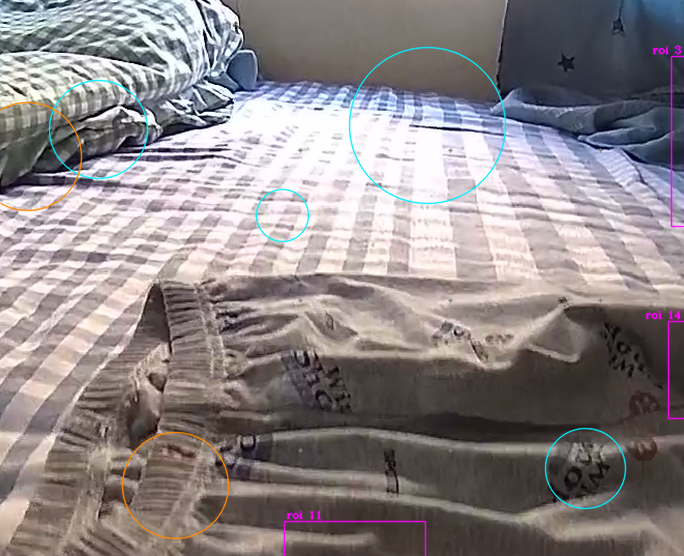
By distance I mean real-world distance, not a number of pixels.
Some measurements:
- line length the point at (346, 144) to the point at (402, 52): 593 millimetres
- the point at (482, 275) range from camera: 529 millimetres
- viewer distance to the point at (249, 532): 231 millimetres
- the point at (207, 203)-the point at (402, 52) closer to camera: the point at (207, 203)
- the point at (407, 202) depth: 694 millimetres
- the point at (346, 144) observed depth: 939 millimetres
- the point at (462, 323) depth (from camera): 440 millimetres
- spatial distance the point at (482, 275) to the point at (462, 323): 98 millimetres
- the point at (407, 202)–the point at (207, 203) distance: 178 millimetres
